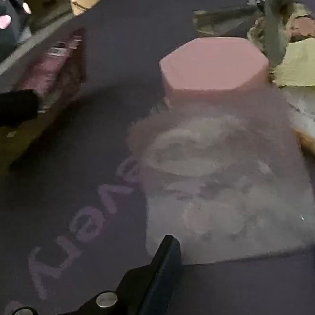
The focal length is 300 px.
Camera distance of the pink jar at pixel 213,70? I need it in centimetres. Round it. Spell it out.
Sixteen centimetres

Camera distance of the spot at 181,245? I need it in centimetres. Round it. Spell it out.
Thirteen centimetres

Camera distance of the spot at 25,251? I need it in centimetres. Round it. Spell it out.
Fifteen centimetres

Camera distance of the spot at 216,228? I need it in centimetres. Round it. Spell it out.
Thirteen centimetres

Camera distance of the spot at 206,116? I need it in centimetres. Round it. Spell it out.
Fifteen centimetres

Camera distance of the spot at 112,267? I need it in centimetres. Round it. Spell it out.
Thirteen centimetres

